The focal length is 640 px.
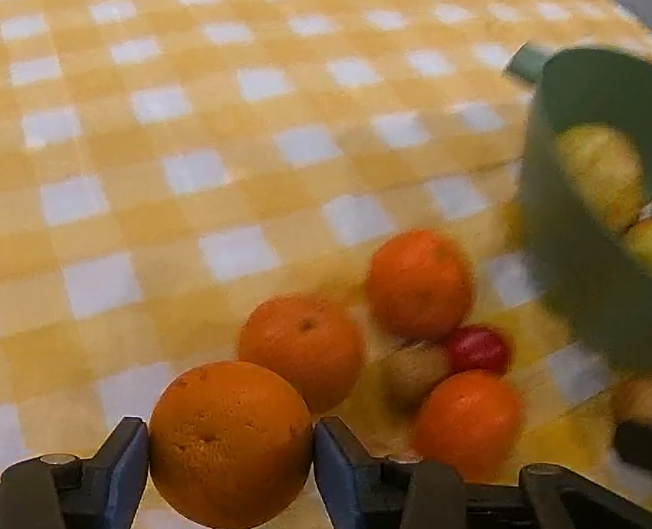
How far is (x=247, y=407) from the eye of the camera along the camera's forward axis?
0.145 m

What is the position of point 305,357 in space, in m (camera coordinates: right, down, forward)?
(-0.007, 0.032, 0.221)

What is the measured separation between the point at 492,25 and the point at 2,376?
1.428 feet

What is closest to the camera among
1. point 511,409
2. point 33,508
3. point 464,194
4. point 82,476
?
point 33,508

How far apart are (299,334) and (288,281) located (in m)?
0.061

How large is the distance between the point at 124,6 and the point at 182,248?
0.721 feet

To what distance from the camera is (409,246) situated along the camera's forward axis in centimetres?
26.3

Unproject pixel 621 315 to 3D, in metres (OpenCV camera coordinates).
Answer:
(0.124, 0.020, 0.245)

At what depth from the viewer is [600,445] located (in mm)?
262

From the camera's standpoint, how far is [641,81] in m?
0.337

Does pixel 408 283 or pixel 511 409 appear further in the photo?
pixel 408 283

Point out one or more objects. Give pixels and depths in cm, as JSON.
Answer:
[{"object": "orange", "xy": [231, 444], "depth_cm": 14.0}]

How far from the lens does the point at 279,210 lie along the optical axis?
0.307 meters

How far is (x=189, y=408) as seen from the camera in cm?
14.5

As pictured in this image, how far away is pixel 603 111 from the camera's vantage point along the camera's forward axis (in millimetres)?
343

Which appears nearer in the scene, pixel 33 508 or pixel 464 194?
pixel 33 508

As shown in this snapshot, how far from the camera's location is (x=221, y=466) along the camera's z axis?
138 mm

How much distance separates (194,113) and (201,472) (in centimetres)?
24.4
